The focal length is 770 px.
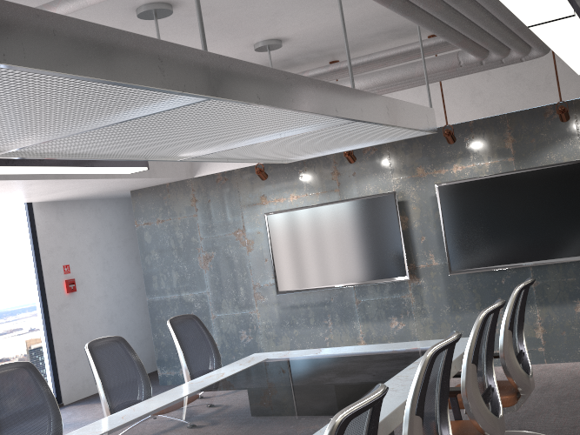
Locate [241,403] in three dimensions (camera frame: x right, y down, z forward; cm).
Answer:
(-29, 109, 454)

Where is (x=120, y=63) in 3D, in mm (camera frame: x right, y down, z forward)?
(-584, -531, 2655)

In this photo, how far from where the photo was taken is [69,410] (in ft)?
30.2

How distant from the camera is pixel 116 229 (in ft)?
35.8

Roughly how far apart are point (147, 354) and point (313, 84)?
7.83m

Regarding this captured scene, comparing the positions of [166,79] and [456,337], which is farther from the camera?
[456,337]

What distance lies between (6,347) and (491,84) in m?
6.15

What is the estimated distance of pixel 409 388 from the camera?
4231mm

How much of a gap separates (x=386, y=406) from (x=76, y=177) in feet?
15.6

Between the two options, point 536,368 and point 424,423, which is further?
point 536,368

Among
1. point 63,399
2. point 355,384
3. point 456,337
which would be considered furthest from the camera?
point 63,399

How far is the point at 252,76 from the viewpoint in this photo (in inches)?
138

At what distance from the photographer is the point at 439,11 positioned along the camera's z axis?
14.4 ft

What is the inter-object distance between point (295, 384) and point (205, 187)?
4922mm

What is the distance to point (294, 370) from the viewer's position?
17.5 ft

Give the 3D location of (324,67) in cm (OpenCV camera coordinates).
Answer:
(32, -140, 721)

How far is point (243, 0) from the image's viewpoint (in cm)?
541

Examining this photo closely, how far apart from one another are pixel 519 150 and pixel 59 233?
18.9 ft

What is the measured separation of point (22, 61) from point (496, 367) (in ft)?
21.8

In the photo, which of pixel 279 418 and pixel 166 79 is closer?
pixel 166 79

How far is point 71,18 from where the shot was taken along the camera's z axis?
2467 mm

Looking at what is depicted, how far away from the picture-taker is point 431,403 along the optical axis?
348 centimetres

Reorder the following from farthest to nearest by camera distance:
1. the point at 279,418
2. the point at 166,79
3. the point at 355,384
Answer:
the point at 355,384, the point at 279,418, the point at 166,79
